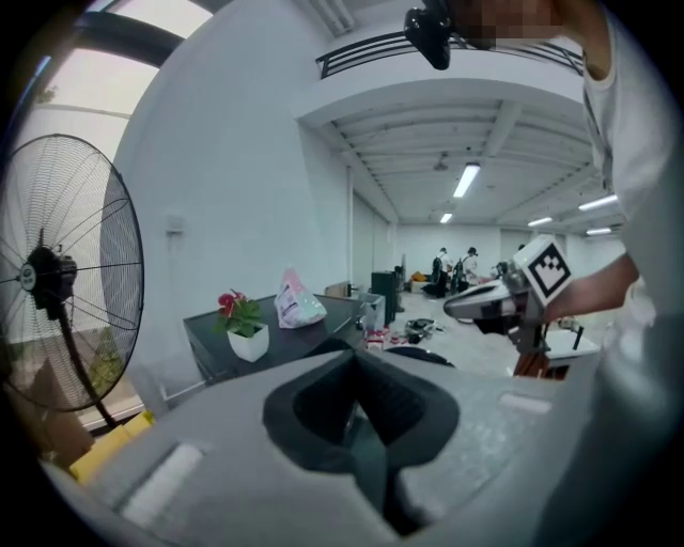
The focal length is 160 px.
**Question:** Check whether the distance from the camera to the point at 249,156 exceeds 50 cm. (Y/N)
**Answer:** Y.

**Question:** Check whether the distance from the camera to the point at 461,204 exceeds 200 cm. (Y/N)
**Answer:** Y.

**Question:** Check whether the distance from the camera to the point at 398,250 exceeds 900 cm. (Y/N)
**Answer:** N.

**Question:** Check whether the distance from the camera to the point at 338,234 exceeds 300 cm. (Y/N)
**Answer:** N.

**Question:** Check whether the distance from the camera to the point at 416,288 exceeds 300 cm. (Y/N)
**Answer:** Y.

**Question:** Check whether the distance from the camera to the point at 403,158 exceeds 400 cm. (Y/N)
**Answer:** N.

